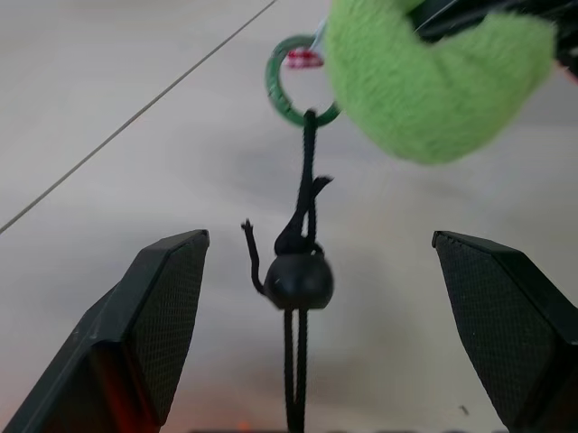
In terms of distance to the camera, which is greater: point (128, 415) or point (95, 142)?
Point (95, 142).

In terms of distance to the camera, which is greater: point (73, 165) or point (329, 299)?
Point (73, 165).

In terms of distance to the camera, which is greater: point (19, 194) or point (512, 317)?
Point (19, 194).

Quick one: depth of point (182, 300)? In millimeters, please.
81 millimeters, roughly.

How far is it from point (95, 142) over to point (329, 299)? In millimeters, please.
151 millimeters or so.

